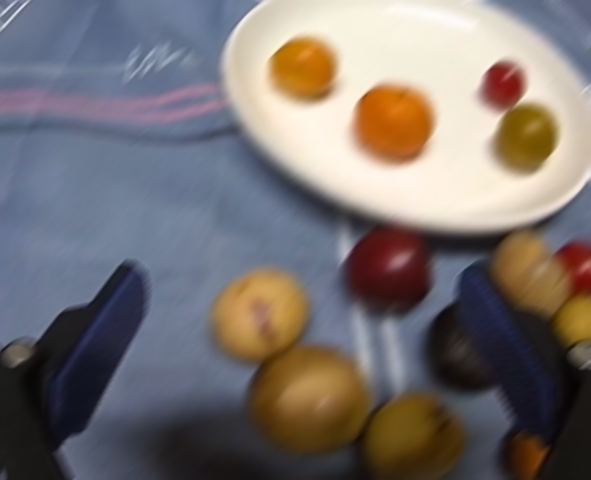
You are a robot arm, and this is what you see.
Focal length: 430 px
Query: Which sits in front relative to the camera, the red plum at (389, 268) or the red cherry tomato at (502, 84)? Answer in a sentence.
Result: Of the red plum at (389, 268) and the red cherry tomato at (502, 84), the camera is closer to the red plum.
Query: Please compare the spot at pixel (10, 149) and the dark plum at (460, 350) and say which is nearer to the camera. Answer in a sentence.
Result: Comparing the spot at pixel (10, 149) with the dark plum at (460, 350), the nearer to the camera is the dark plum at (460, 350).
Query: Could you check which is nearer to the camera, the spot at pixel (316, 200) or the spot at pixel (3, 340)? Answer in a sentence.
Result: Looking at the spot at pixel (316, 200) and the spot at pixel (3, 340), what sits nearer the lens is the spot at pixel (3, 340).
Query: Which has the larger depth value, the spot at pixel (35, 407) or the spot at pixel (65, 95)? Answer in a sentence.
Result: Between the spot at pixel (65, 95) and the spot at pixel (35, 407), the one that lies farther from the camera is the spot at pixel (65, 95).
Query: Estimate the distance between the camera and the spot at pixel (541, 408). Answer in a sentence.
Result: The camera depth at the spot at pixel (541, 408) is 2.7 inches.
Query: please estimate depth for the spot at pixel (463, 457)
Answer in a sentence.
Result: From the viewpoint of this photo, the spot at pixel (463, 457) is 6.1 inches away.
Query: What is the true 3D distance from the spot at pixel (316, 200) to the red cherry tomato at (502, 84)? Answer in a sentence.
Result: Measured in 3D, the distance from the spot at pixel (316, 200) to the red cherry tomato at (502, 84) is 5.9 inches.
